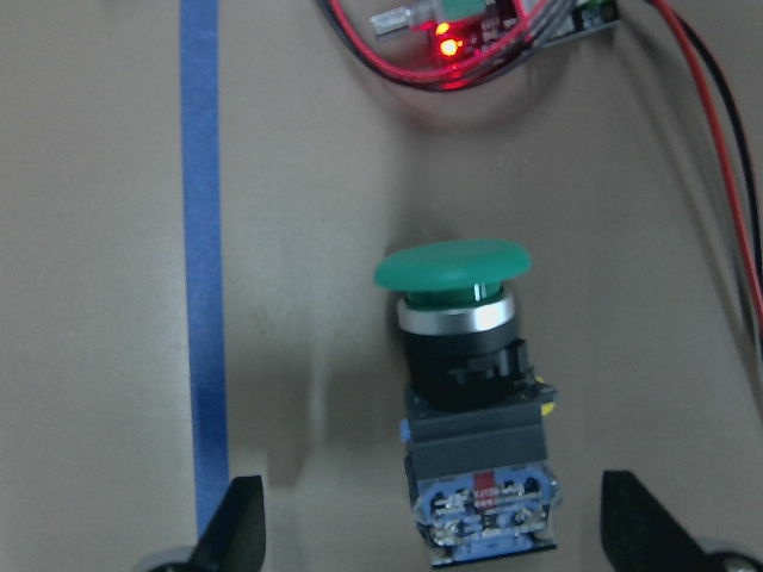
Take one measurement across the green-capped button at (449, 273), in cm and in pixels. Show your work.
Physical size ≈ 3.6 cm
Edges: (376, 278), (528, 268)
Apparent size = √((528 − 376)² + (278 − 268)²) = 152 px
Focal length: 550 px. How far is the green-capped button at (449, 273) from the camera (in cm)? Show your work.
Distance from the camera = focal length × physical size / apparent size = 550 × 3.6 / 152 = 13.0 cm
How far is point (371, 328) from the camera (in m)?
0.160
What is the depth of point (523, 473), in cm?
13.6
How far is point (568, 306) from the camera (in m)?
0.161
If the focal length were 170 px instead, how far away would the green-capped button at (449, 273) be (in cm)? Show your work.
Distance from the camera = focal length × physical size / apparent size = 170 × 3.6 / 152 = 4.0 cm
